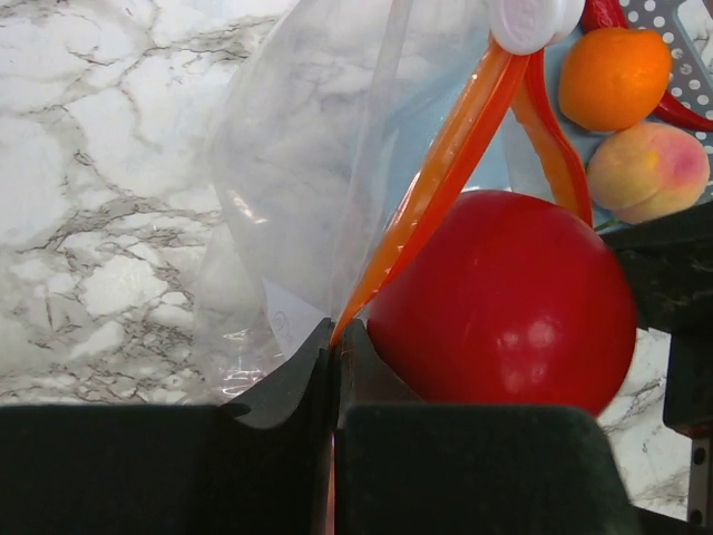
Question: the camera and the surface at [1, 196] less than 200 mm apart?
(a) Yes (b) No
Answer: b

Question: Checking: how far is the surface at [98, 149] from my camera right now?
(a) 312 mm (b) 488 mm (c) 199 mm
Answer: a

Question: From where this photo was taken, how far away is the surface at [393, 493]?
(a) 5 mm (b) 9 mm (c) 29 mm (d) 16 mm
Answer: c

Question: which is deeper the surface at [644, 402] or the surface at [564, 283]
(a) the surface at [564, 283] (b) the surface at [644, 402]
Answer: b

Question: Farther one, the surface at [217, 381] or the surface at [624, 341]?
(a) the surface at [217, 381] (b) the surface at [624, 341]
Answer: a

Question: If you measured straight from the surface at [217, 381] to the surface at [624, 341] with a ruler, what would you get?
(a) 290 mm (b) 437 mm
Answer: a

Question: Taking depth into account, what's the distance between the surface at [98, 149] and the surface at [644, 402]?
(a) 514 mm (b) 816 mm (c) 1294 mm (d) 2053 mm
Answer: a

